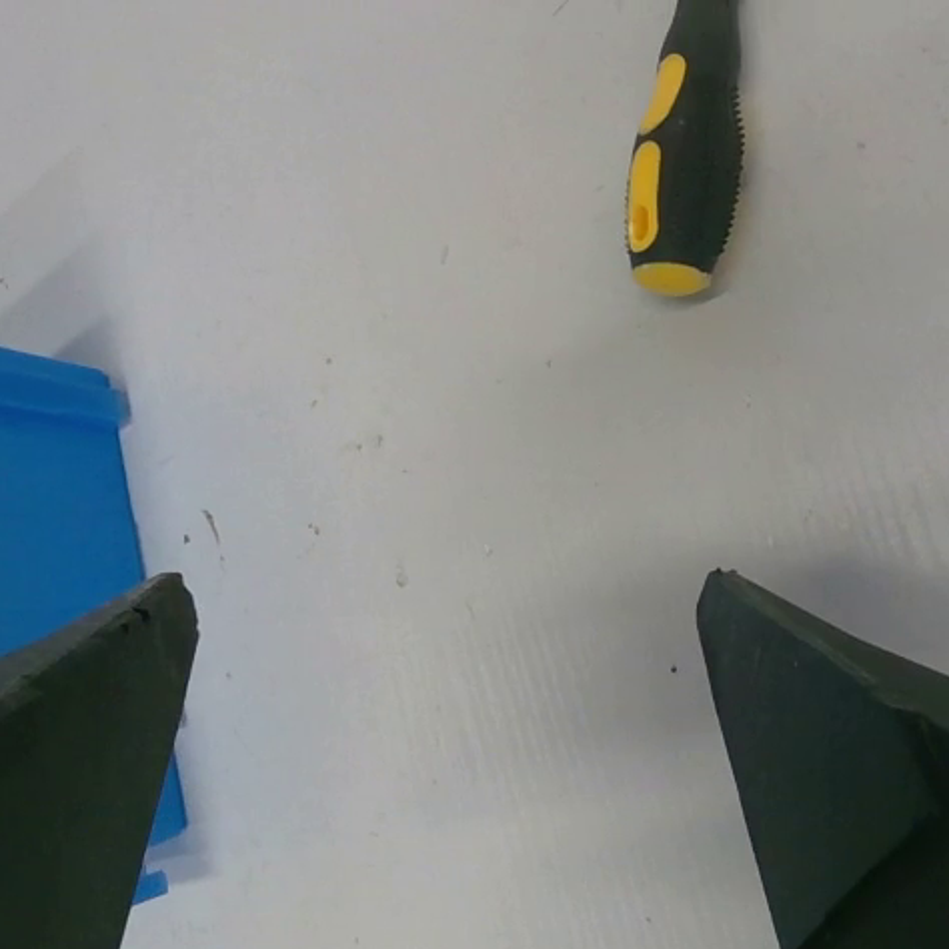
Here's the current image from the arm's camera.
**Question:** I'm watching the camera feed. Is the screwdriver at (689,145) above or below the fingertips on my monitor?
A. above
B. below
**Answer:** A. above

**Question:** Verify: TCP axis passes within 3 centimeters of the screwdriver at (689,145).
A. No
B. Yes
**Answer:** A. No

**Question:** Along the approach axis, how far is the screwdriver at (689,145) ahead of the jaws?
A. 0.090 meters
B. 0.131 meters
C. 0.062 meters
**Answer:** B. 0.131 meters

